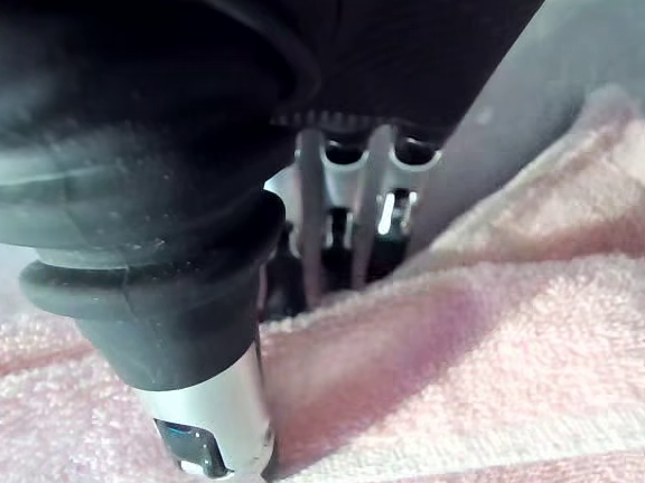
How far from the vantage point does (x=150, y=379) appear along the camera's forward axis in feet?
0.214

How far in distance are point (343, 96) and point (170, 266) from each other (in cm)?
4.2

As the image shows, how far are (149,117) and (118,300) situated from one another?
3.0cm

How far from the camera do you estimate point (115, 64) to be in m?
0.037

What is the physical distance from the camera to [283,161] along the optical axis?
2.38 inches

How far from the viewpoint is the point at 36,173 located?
0.144 ft

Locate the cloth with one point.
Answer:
(502, 343)

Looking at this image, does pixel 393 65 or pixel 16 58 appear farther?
pixel 393 65

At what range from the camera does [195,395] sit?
69 mm

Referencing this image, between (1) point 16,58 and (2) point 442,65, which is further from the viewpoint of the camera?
(2) point 442,65

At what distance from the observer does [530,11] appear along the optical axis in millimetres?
55

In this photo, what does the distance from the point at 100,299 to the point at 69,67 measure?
0.034 m

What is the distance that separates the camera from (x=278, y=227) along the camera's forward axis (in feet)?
0.214

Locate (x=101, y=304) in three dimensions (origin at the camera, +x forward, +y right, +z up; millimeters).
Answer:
(54, -36, -10)

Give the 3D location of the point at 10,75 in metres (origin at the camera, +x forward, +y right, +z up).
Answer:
(0.034, -0.032, 0.017)

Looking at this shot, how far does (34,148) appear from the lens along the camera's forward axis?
4.0 cm

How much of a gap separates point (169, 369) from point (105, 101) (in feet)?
0.160
